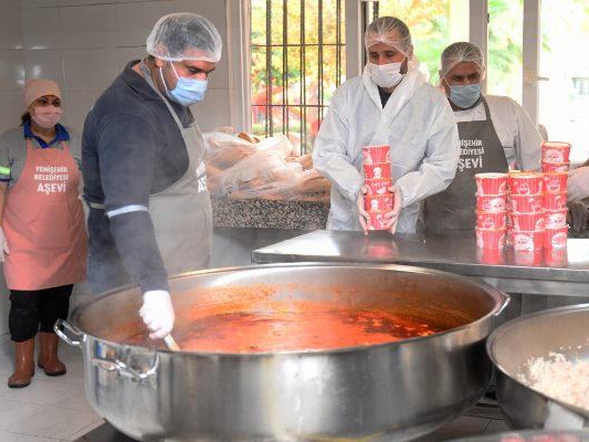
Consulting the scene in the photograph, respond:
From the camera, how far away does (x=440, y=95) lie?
333cm

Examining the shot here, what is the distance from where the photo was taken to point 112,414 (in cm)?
157

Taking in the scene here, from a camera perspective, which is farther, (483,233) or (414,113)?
(414,113)

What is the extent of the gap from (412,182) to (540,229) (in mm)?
784

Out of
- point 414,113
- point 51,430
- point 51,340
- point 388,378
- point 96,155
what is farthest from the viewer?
point 51,340

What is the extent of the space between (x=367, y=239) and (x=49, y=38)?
139 inches

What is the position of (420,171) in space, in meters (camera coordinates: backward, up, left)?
(-3.16, 0.19, -0.48)

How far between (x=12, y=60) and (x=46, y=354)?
1989mm

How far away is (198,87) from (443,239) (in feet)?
3.01

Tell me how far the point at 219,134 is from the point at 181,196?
1.89 meters

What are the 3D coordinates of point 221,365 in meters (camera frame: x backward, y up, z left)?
(-1.41, -0.25, 0.12)

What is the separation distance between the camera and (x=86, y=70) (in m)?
5.34

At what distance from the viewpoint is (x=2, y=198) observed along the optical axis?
452cm

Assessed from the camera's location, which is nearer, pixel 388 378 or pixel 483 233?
pixel 388 378

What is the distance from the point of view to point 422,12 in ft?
15.5

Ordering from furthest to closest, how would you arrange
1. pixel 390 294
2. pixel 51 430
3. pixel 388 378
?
pixel 51 430 > pixel 390 294 > pixel 388 378

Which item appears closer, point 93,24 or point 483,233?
point 483,233

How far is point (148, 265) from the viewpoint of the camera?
6.19ft

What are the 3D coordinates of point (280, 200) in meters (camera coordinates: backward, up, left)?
(-4.18, 0.10, 0.07)

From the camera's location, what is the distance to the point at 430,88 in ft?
10.9

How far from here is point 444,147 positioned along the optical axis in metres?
3.25

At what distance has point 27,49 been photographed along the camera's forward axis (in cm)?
554

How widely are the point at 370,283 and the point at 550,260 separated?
0.52 metres
